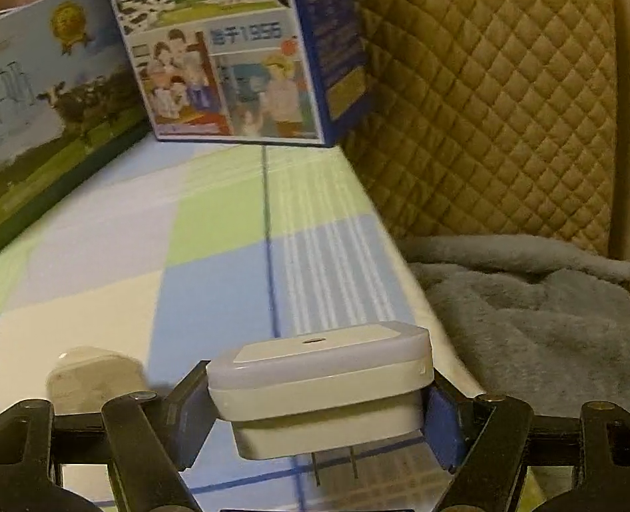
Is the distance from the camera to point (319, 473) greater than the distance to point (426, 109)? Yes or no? no
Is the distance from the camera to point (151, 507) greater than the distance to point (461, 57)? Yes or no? no
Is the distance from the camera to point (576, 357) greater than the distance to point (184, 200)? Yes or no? yes
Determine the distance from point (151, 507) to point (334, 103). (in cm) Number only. 40.1
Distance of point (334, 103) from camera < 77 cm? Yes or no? yes
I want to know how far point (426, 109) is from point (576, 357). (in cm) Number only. 31.8
